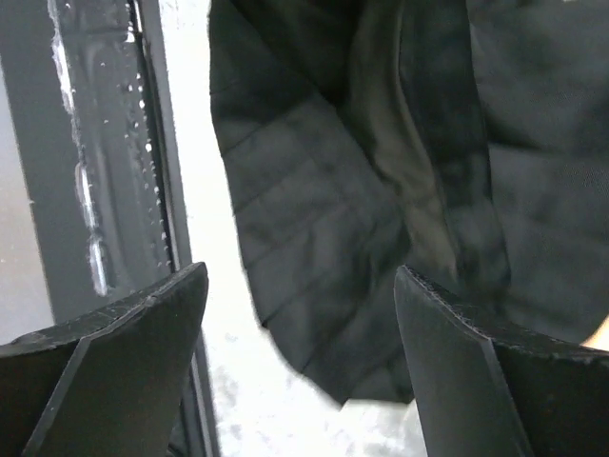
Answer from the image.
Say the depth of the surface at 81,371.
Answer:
7.0cm
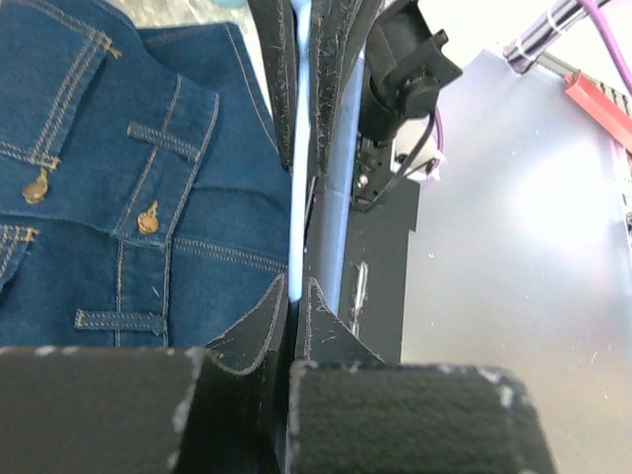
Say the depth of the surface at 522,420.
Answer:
3.2cm
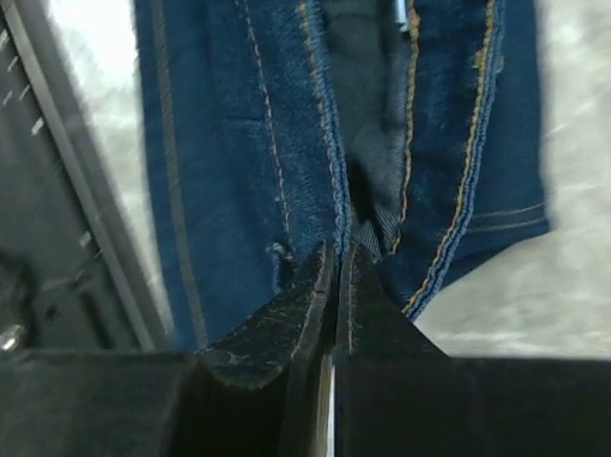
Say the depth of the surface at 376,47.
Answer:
27.2cm
